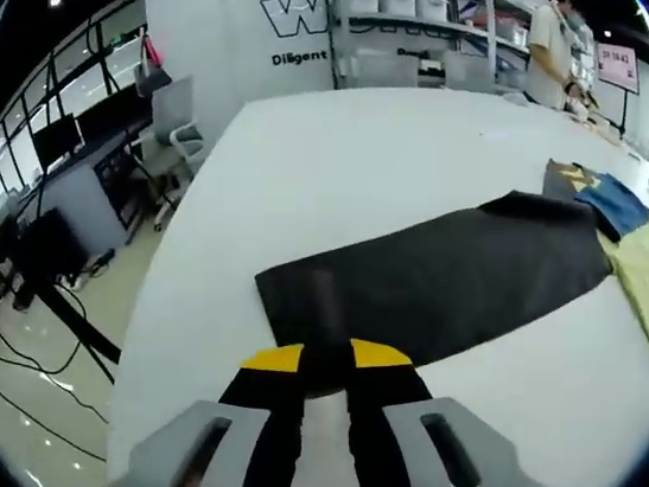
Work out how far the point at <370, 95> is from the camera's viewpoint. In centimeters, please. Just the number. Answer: 65.8
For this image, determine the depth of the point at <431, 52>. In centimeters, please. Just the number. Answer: 195.7
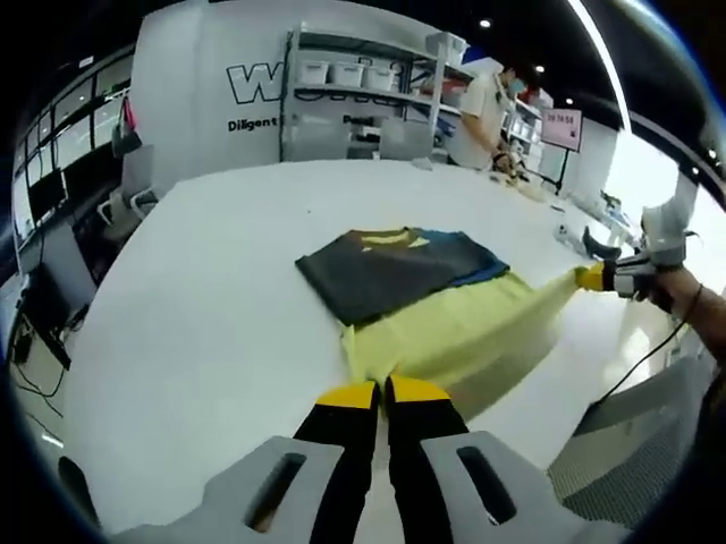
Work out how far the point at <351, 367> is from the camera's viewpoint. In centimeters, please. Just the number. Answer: 21.9
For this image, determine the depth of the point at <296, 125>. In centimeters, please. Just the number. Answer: 170.0
